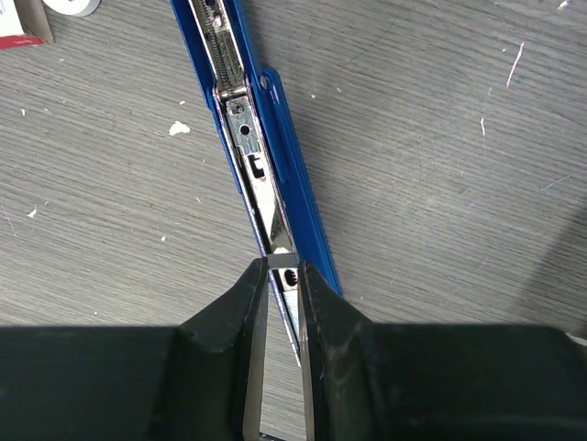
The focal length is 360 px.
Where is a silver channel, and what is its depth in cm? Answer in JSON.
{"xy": [243, 133], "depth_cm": 14.4}
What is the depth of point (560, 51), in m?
0.147
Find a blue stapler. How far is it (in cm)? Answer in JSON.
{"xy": [243, 94], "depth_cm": 14.0}
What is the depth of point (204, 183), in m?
0.187
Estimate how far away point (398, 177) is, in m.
0.175
